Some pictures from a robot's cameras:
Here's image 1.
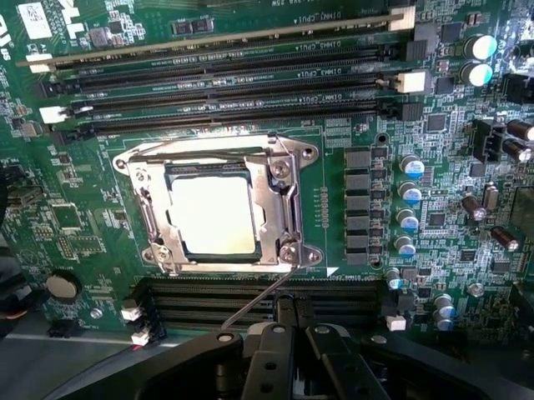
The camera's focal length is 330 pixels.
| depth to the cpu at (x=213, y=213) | 16.3 centimetres |
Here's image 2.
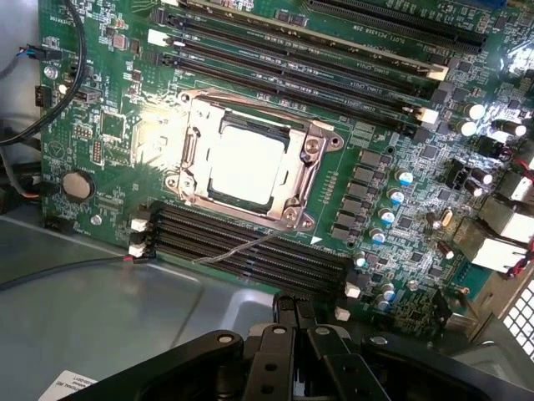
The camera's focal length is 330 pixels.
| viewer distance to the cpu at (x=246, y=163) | 20.1 centimetres |
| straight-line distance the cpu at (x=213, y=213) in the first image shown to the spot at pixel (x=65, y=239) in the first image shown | 10.2 centimetres |
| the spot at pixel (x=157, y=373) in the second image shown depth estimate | 8.1 centimetres |
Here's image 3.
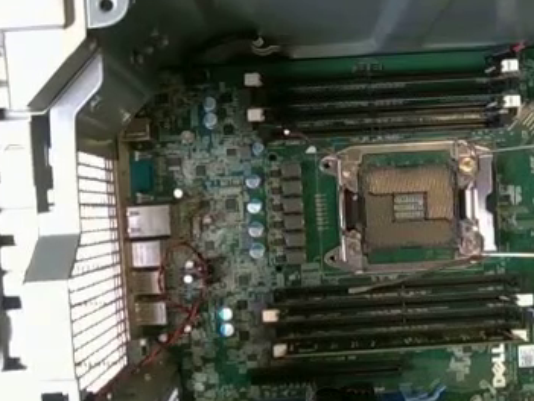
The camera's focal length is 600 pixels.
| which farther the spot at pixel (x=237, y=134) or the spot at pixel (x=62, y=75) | the spot at pixel (x=237, y=134) |
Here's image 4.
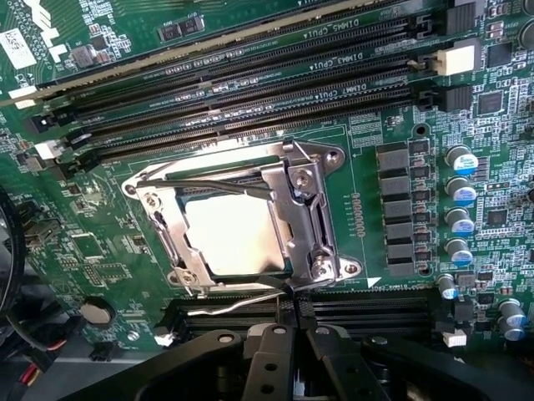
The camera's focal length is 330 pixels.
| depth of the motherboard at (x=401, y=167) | 11.8 centimetres |
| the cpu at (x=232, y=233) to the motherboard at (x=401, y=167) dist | 7.5 centimetres |
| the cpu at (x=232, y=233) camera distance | 14.8 centimetres |
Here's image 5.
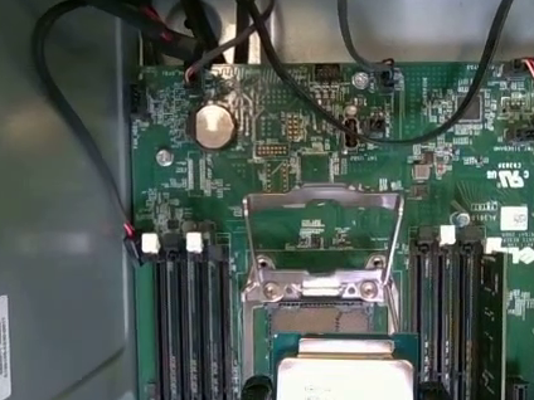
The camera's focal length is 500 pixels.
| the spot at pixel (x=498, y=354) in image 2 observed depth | 17.5 centimetres |
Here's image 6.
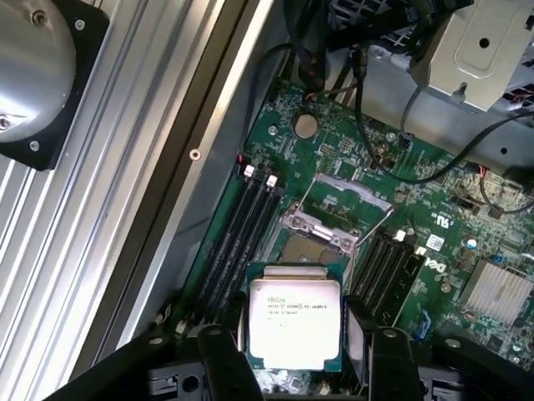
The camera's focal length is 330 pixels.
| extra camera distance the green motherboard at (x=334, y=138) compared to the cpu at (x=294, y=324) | 14.4 centimetres |
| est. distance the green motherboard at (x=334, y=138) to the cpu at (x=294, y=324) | 18.5 centimetres |
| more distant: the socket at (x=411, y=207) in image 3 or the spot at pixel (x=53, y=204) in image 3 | the socket at (x=411, y=207) in image 3 |
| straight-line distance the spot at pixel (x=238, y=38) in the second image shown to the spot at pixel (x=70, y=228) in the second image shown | 18.4 centimetres |
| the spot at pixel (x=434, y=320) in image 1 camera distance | 18.1 centimetres |
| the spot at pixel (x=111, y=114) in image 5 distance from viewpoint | 23.2 centimetres |
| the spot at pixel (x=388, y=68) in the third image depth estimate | 35.7 centimetres |
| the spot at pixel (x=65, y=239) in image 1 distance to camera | 19.6 centimetres |
